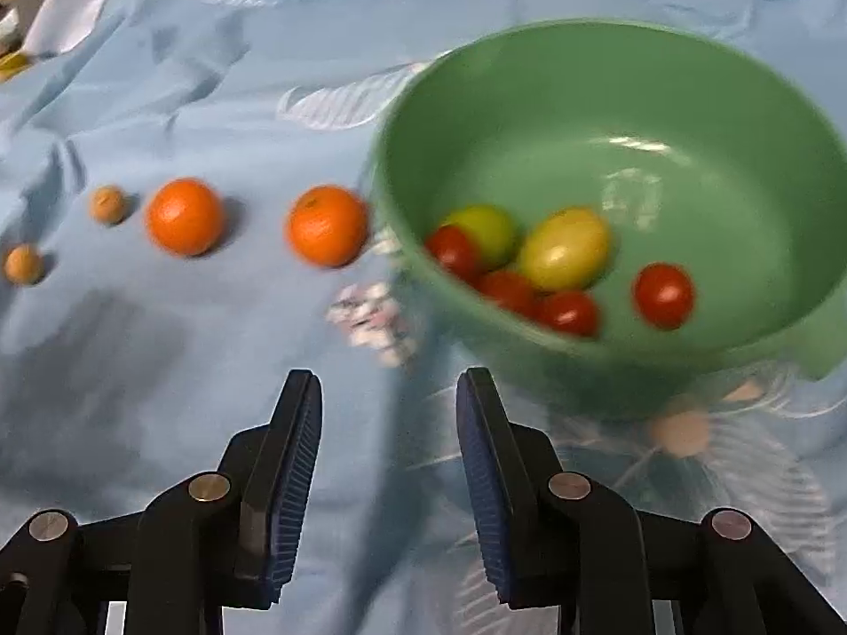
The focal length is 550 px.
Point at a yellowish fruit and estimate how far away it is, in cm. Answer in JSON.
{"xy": [565, 254], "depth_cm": 22.4}
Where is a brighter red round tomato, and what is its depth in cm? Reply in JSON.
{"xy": [664, 294], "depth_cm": 20.7}
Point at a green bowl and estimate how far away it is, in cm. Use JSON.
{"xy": [714, 170], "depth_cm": 25.8}
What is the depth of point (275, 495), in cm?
7.7
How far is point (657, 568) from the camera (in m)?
0.062
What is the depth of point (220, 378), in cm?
24.2
